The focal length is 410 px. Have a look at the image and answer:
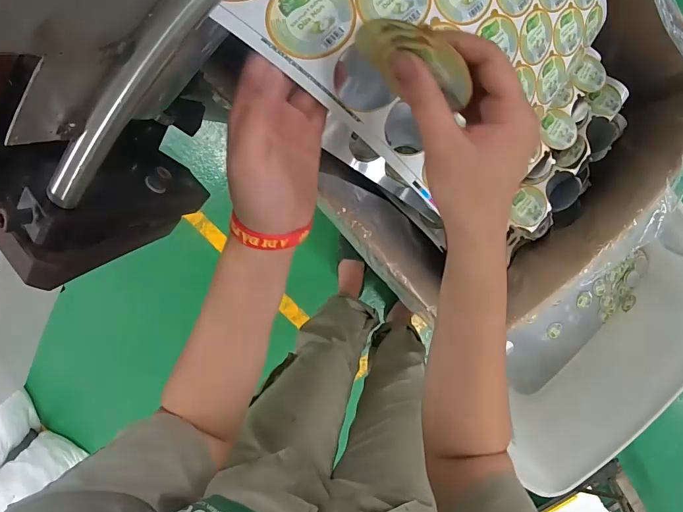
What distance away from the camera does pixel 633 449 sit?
47.67 inches

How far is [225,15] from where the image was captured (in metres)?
0.203

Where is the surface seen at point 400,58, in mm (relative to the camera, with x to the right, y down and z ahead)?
(33, -106, 197)

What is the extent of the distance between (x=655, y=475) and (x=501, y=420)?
5.414 feet

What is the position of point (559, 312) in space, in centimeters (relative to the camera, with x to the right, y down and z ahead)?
(67.7, 15.4, 111.1)

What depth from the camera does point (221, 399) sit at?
1.007ft

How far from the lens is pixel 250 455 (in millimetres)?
480

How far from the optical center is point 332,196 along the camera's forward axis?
1.538ft

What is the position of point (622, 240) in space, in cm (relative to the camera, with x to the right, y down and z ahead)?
(34.1, -3.0, 40.6)

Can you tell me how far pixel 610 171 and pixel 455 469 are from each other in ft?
1.635

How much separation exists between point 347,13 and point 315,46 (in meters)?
0.031

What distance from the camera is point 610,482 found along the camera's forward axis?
102.8 cm

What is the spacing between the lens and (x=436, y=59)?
19.1 cm

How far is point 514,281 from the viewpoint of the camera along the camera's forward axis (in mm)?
533

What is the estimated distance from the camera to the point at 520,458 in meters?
0.947
